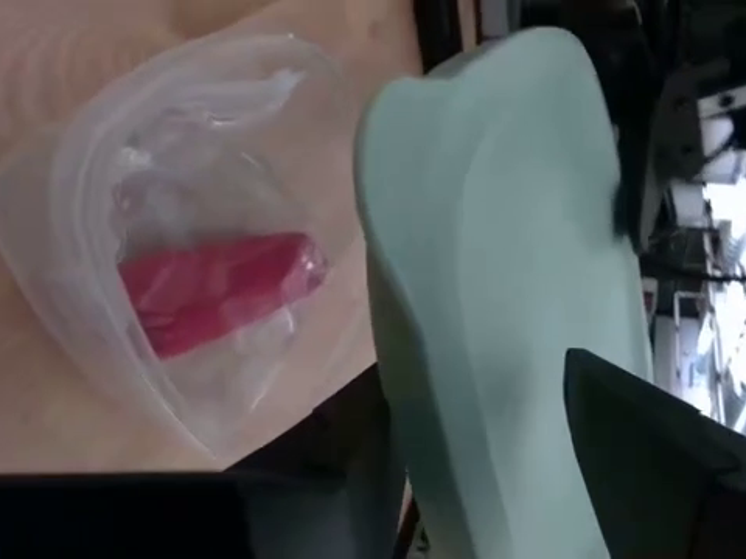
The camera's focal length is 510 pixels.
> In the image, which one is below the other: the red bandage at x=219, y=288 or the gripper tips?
the gripper tips
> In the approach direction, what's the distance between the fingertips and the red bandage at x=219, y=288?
0.136 m
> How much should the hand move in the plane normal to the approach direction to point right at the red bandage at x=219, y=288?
left by 0.121 m; down by 0.035 m
